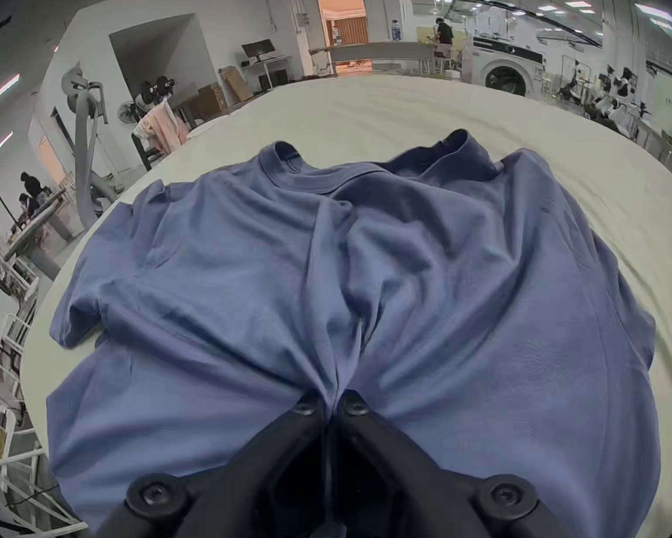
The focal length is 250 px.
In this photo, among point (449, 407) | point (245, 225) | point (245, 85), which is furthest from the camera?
point (245, 85)

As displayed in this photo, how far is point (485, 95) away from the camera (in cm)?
52.3

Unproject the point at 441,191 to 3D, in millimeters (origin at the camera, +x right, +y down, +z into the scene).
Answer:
(95, -71, 206)

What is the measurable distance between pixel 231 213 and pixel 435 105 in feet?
1.473

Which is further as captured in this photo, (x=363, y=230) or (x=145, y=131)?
(x=145, y=131)

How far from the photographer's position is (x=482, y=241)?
0.180m

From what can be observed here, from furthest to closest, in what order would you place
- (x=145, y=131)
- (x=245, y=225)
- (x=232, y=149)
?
(x=145, y=131)
(x=232, y=149)
(x=245, y=225)

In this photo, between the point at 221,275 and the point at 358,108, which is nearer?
the point at 221,275

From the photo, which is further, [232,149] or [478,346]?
[232,149]

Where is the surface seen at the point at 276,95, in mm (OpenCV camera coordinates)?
(-175, -526, 619)

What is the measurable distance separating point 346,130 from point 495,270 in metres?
0.280

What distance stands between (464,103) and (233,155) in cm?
49.9

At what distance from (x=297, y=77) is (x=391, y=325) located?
671.8 cm

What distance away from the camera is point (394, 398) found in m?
0.137

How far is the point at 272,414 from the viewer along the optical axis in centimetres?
14.3

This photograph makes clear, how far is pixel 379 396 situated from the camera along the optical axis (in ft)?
0.452

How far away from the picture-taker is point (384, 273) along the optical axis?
0.178 m

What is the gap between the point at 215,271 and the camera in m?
0.206

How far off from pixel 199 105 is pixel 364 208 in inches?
225.77

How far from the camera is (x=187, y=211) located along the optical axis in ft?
0.793

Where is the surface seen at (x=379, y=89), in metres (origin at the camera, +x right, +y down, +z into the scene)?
(0.111, -0.461, 0.525)

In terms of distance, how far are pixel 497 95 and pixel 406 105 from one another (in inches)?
17.78

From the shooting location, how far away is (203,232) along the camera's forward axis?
0.772 ft
